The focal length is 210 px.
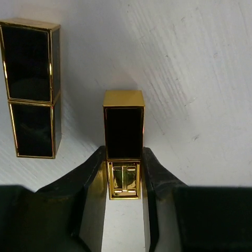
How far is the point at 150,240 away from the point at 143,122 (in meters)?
0.06

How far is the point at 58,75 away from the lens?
0.12 meters

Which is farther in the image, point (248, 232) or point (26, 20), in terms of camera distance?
point (26, 20)

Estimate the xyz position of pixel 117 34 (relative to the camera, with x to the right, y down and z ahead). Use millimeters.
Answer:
(-5, -52, 116)

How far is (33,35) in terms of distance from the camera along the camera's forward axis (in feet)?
0.31

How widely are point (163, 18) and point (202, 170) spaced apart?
0.12 meters

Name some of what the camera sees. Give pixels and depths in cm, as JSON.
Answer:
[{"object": "gold-and-black bar", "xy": [124, 126], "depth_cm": 12.1}, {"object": "desk", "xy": [221, 79], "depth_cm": 13.5}]

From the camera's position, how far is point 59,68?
0.12m

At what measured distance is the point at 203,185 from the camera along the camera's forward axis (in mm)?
192

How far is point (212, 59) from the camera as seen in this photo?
0.13m

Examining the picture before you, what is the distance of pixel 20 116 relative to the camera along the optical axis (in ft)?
0.37

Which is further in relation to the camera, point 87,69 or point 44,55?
point 87,69

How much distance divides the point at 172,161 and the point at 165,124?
1.45 inches

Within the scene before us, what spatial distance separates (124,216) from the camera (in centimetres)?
19.8

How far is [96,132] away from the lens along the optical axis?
0.15 m

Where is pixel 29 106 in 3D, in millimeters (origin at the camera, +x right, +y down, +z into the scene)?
(-51, -10, 111)

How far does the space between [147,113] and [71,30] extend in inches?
2.72
